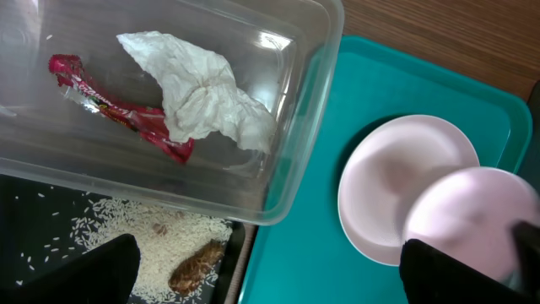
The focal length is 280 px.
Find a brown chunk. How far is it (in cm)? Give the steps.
Location: (194, 268)
Edge pixels: (187, 259), (206, 275)
Size in pixels = √((206 - 187)² + (275 - 259)²) = 25 px
Real size ≈ 2.7 cm
Depth = focal length · real size / size in pixels = 280 · 2.7 / 25 = 30.2 cm
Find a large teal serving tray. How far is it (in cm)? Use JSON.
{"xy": [308, 268], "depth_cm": 34.6}
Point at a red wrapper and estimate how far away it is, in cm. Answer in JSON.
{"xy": [143, 118], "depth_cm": 25.6}
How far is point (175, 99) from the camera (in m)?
0.26
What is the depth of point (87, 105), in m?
0.27
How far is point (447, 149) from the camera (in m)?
0.34
